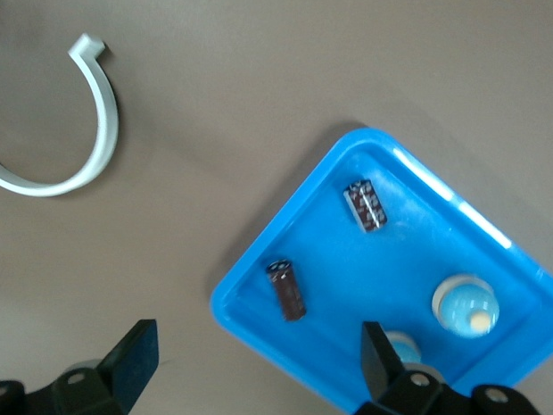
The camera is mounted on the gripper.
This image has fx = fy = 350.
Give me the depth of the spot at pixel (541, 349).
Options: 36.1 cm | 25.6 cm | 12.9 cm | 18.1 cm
36.1 cm
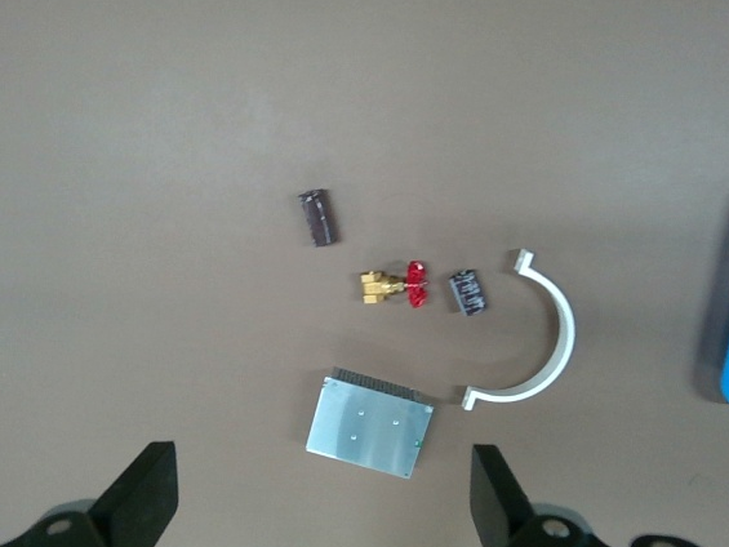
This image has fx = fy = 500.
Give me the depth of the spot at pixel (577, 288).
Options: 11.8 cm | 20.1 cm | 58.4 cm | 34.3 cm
58.4 cm
